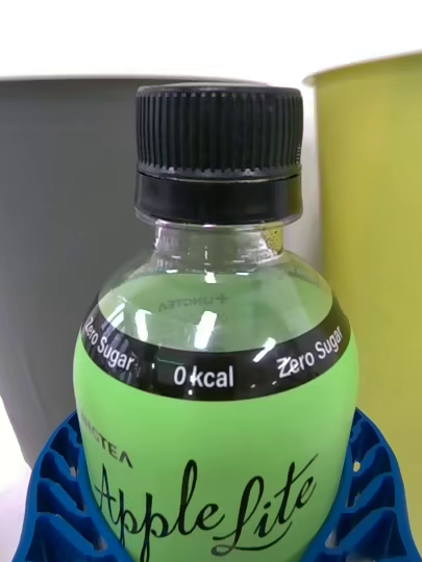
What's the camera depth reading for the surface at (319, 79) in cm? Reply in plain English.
The surface at (319, 79) is at a depth of 17.2 cm.
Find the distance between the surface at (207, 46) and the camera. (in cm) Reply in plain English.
From where the picture was taken, the surface at (207, 46) is about 27.6 cm away.
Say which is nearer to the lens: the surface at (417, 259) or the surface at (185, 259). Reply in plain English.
Weighing the surface at (417, 259) against the surface at (185, 259) for camera distance, the nearer is the surface at (185, 259).
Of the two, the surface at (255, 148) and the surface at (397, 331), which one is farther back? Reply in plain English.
In terms of distance to the camera, between the surface at (255, 148) and the surface at (397, 331) the larger belongs to the surface at (397, 331).
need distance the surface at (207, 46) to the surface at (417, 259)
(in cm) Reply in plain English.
Measured point to point, the surface at (207, 46) and the surface at (417, 259) are 22.0 cm apart.
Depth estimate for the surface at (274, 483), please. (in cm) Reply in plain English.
The camera depth at the surface at (274, 483) is 7.8 cm.
